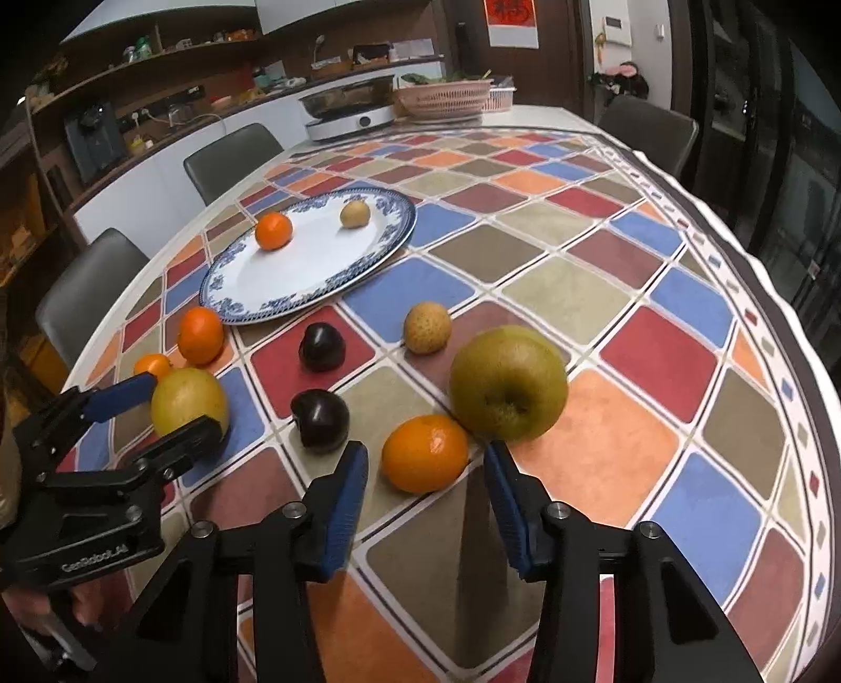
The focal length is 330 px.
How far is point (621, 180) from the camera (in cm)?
32.0
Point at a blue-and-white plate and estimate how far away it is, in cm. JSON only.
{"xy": [249, 283], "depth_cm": 25.4}
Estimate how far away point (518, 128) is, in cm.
53.1
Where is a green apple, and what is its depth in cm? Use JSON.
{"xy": [509, 390], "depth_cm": 11.2}
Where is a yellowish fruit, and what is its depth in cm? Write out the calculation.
Position in the image: (427, 326)
Endpoints: (427, 301), (427, 353)
Apparent size = 353 - 301 = 52 px
Real size ~ 2.7 cm
Distance from the camera = focal length * real size / apparent size = 330 * 2.7 / 52 = 17.1 cm
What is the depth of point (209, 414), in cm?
13.8
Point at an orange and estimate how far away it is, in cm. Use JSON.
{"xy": [424, 454], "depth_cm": 11.4}
